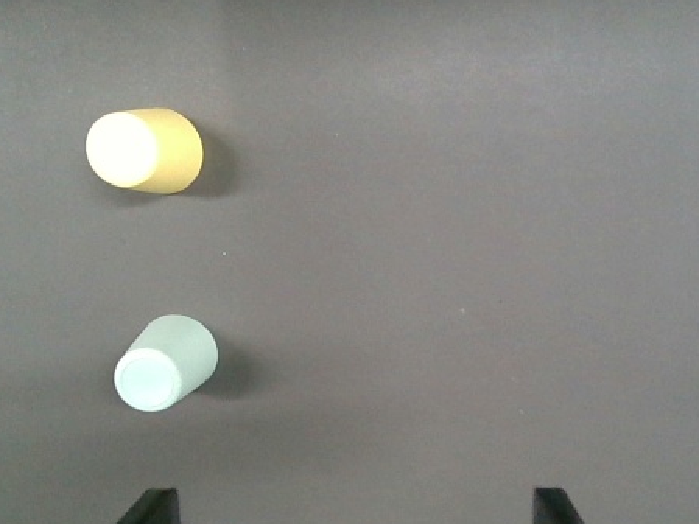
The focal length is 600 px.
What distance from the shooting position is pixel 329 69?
0.544m

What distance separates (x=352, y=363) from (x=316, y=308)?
6.4cm

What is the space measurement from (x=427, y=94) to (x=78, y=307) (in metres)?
0.383

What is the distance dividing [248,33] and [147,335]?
0.281 m

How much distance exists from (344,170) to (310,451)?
0.923 ft

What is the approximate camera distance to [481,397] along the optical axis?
588 mm

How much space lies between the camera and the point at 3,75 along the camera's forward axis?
553 mm

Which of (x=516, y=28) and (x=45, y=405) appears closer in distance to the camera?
(x=516, y=28)

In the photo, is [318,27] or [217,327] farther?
[217,327]

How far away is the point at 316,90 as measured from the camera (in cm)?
54.8

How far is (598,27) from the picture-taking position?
53.1 cm

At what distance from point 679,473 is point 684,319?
0.549 feet

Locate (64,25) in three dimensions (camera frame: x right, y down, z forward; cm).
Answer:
(-24.6, -20.4, 54.5)

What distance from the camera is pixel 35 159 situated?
22.21 inches

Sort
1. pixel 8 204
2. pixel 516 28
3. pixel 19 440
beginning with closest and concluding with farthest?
pixel 516 28
pixel 8 204
pixel 19 440

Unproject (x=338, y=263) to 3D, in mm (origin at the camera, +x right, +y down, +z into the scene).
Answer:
(-10, 2, 572)

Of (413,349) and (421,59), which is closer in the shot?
(421,59)

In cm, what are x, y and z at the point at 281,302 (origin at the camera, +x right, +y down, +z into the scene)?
(-6.5, 3.9, 57.9)

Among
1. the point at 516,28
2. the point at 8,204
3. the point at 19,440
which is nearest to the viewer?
the point at 516,28

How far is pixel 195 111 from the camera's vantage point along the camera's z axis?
21.80 inches

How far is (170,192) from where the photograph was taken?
0.555m

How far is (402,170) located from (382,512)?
0.349 metres

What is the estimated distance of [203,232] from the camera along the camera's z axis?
57.0 centimetres
